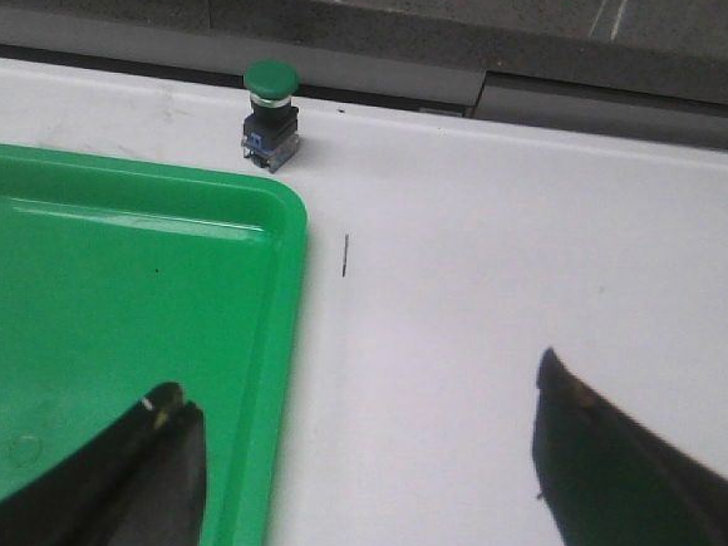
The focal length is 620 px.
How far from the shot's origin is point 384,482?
34.8 centimetres

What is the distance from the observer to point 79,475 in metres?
0.08

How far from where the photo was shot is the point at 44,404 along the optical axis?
0.34 metres

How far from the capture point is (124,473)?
0.08 m

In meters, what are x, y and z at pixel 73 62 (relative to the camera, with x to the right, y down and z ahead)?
(-0.246, -0.178, 0.517)

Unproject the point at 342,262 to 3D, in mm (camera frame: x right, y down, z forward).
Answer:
(-15, -7, 433)

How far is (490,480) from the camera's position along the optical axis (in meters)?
0.36

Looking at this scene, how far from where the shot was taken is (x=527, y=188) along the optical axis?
505 mm

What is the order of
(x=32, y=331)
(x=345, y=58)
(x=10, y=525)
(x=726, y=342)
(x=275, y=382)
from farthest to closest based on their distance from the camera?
(x=345, y=58)
(x=726, y=342)
(x=32, y=331)
(x=275, y=382)
(x=10, y=525)

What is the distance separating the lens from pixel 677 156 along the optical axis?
55.4 cm

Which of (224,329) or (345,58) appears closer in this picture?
(224,329)

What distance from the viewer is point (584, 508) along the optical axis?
0.311ft

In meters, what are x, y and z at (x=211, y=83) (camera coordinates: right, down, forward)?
(-0.131, -0.163, 0.527)

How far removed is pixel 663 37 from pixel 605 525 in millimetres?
499

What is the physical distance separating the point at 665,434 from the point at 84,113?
47.4 centimetres

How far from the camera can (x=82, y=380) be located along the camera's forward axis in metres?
0.36

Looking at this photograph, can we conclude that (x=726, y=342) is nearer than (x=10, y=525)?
No

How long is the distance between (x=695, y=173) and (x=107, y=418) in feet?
1.65

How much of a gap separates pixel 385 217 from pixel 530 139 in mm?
167

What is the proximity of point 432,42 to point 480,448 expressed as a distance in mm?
302

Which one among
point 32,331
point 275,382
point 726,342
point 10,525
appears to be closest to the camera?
point 10,525

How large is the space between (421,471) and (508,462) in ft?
0.17

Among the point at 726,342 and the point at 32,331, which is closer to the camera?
the point at 32,331
